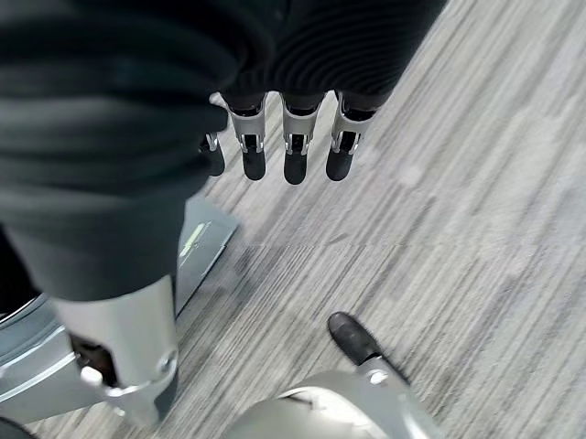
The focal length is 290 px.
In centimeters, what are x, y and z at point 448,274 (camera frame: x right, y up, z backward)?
(32.4, -7.8, -55.1)

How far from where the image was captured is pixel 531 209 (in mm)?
534

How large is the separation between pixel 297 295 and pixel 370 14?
0.60 m

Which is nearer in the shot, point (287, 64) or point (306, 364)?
point (287, 64)

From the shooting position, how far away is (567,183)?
1.723ft

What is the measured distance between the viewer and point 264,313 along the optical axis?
64.9cm

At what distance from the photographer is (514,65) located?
607 mm

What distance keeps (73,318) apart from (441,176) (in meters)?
0.68

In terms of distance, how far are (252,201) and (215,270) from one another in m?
0.20

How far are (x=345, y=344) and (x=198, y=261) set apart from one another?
353mm

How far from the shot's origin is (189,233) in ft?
1.92

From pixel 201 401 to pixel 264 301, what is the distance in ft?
0.85

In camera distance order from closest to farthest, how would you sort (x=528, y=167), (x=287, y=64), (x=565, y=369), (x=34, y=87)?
(x=34, y=87) < (x=287, y=64) < (x=565, y=369) < (x=528, y=167)

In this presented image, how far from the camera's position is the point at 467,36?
0.66 metres

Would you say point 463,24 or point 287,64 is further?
point 463,24

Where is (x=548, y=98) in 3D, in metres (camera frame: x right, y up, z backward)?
(0.540, 0.271, -0.569)

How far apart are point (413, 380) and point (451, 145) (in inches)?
18.64

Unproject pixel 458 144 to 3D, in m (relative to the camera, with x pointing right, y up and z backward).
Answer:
(0.377, 0.188, -0.605)

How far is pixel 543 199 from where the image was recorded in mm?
531

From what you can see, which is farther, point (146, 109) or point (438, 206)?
point (438, 206)

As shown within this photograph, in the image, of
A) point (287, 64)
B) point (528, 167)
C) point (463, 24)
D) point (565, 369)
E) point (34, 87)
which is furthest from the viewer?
point (463, 24)

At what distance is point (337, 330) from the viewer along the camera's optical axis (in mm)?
580

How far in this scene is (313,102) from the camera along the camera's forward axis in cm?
12.0
